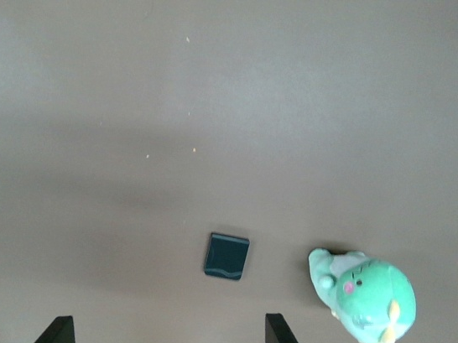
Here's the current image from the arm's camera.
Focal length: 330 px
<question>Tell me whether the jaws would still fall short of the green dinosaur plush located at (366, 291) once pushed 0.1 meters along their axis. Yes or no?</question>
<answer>yes</answer>
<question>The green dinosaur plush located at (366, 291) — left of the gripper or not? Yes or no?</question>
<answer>no</answer>
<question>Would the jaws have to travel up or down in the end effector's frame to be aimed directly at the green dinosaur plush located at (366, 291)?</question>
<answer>down</answer>
